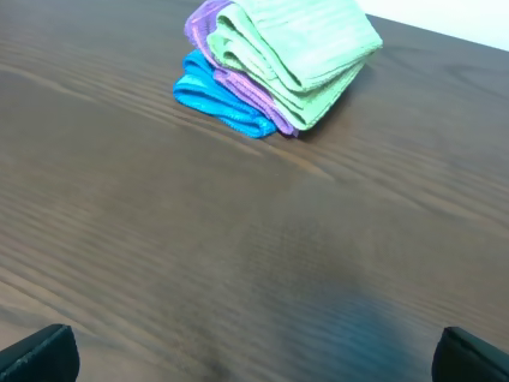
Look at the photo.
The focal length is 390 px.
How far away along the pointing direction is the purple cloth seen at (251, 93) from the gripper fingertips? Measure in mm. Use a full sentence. Along where the gripper points, the separation between its tips and the purple cloth seen at (251, 93) is 253 mm.
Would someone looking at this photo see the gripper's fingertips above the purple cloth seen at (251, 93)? No.
